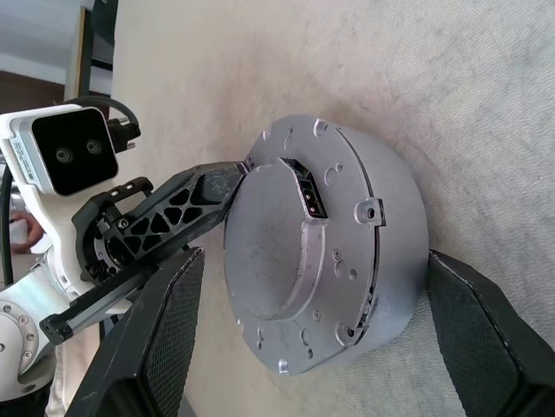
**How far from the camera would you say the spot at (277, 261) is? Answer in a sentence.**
The spot at (277, 261) has a depth from the camera of 11.1 cm.

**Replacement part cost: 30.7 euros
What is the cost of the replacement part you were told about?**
The replacement part costs 30.7 euros.

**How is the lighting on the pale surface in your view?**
Soft and fairly even

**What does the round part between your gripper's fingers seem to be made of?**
Grey metal

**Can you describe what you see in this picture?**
A thick, round grey part with small screw holes sits on a pale surface between two black gripper fingers, with a white robot arm carrying a two-lens camera unit at the left.

